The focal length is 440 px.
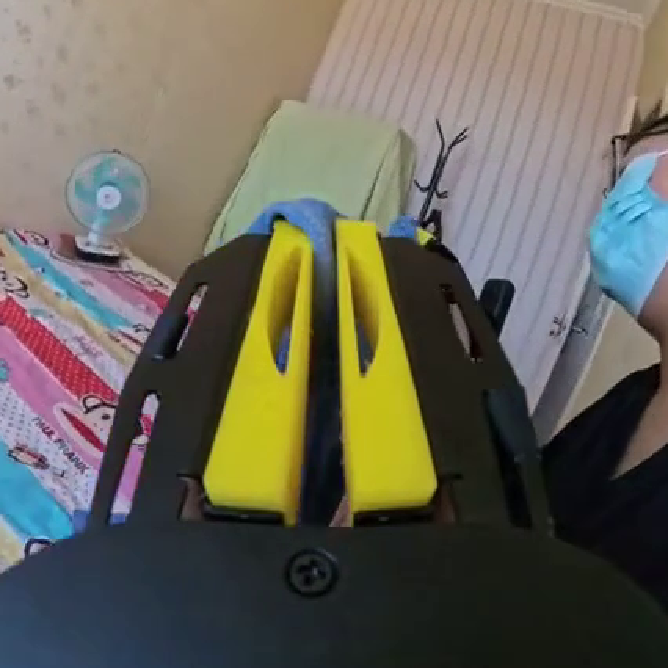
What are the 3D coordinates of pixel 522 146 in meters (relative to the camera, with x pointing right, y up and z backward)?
(1.197, 1.120, -2.444)

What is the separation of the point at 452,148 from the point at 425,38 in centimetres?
84.3

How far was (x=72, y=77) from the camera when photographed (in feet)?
4.91

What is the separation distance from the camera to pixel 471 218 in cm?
262.5

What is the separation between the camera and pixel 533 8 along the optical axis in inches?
88.77

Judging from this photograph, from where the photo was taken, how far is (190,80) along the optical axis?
2.03 m

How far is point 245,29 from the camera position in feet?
6.95

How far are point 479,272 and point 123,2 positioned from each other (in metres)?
2.43

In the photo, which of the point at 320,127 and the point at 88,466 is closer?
the point at 88,466

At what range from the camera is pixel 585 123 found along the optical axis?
89.64 inches

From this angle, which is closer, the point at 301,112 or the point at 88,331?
the point at 88,331

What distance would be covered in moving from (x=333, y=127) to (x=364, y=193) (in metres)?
0.48

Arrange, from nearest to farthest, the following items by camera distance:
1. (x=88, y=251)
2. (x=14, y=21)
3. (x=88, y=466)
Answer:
(x=88, y=466) < (x=14, y=21) < (x=88, y=251)

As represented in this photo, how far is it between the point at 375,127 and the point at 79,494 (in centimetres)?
240.9

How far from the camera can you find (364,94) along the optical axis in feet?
8.97

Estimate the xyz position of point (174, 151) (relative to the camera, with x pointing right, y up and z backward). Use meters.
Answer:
(-0.882, 0.966, -2.184)

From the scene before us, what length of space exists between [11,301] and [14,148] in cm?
79.3

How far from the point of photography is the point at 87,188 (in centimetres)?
163.3

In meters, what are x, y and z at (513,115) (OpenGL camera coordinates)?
(1.159, 1.334, -2.431)

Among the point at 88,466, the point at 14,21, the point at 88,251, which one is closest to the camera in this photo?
the point at 88,466

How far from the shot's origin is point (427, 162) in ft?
8.69

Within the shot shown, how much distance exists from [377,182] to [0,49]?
2.04 m

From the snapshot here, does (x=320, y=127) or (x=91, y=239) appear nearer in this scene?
(x=91, y=239)
